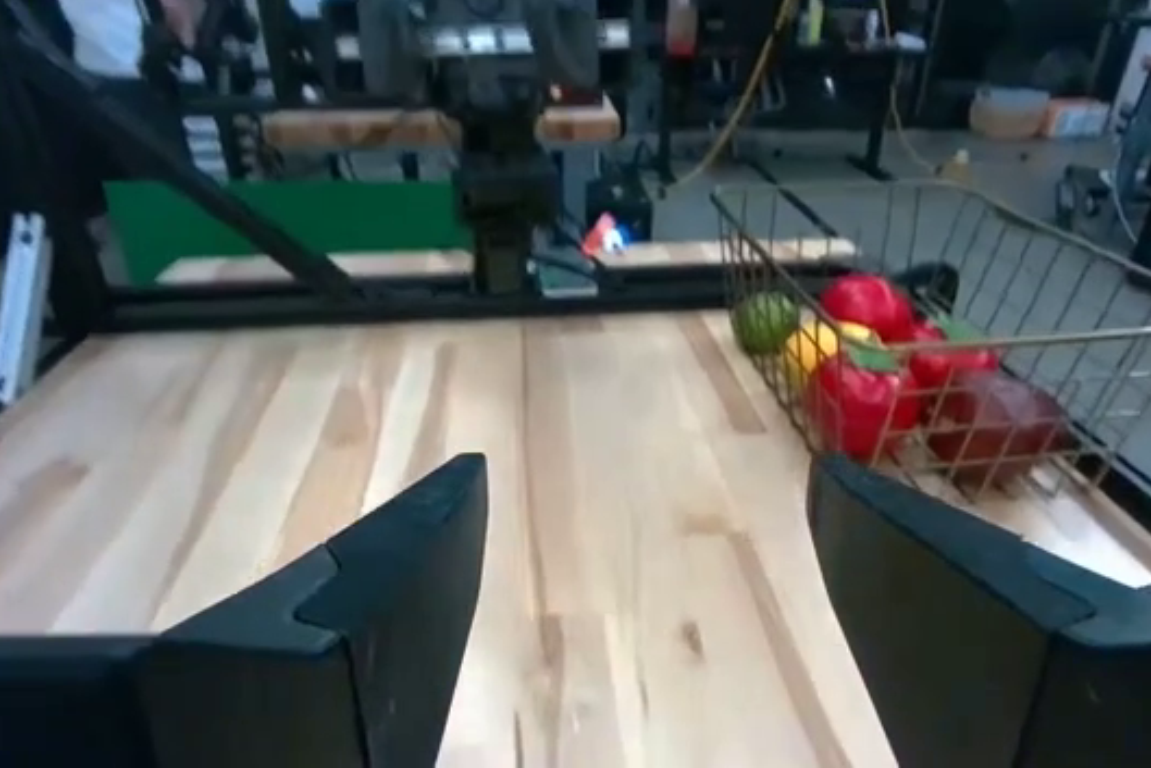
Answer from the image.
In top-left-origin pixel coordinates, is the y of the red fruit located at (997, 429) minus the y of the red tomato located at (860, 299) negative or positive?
positive
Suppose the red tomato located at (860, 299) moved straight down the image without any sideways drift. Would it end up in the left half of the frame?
no
